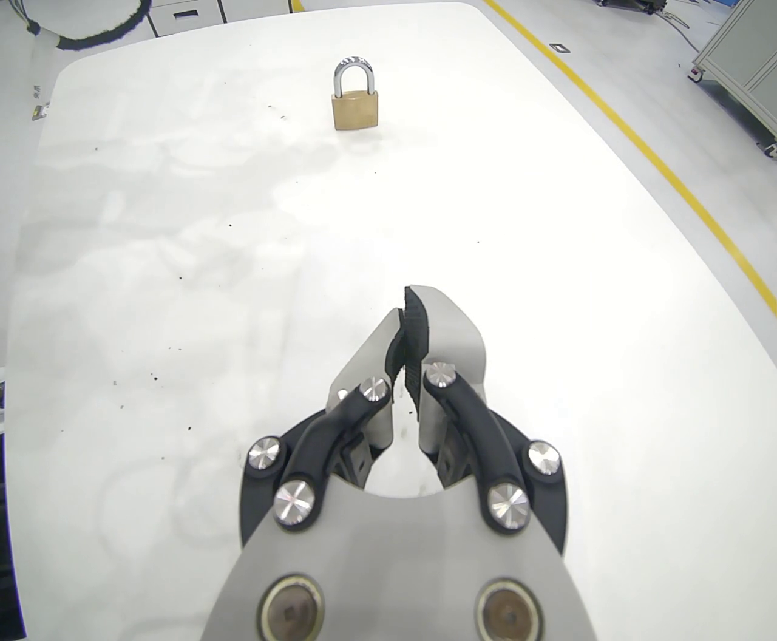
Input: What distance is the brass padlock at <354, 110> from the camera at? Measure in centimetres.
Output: Roughly 28.2 centimetres from the viewpoint.
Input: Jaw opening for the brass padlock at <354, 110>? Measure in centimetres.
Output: About 4.1 centimetres.
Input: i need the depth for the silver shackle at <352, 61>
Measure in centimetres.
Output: It's about 24.4 centimetres away.
